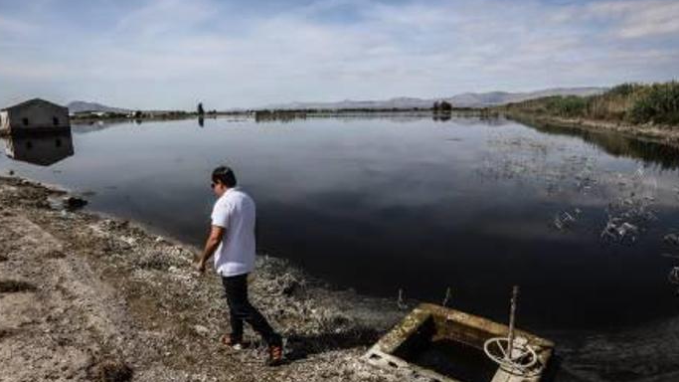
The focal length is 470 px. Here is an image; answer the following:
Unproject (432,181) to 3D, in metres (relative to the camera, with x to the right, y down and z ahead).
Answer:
(5.17, -0.51, 26.58)

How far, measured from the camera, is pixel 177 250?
45.1 feet

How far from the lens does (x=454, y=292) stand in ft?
39.6

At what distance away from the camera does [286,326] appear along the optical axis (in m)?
8.83

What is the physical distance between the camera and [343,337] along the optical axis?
8.71 metres

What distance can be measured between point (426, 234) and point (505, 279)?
4168mm

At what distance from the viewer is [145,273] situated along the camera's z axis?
11.0m

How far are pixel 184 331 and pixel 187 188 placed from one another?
713 inches

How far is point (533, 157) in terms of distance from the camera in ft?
113

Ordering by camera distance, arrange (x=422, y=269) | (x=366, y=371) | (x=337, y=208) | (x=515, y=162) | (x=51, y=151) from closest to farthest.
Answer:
(x=366, y=371)
(x=422, y=269)
(x=337, y=208)
(x=515, y=162)
(x=51, y=151)

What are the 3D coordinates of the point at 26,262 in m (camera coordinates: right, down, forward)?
(-7.47, 1.70, 10.82)

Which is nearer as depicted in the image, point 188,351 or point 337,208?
point 188,351

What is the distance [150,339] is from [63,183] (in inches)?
948

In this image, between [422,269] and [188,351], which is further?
[422,269]

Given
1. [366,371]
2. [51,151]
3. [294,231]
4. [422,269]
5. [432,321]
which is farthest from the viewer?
[51,151]

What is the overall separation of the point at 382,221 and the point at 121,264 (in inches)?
394

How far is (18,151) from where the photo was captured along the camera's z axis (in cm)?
4567

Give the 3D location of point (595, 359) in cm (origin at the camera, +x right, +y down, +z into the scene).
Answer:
(477, 315, 904)

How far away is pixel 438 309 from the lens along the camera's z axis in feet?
31.5

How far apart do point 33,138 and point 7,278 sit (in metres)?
62.8

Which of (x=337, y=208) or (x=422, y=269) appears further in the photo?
(x=337, y=208)

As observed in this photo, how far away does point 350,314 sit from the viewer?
10187 millimetres

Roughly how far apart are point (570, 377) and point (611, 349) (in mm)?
1829
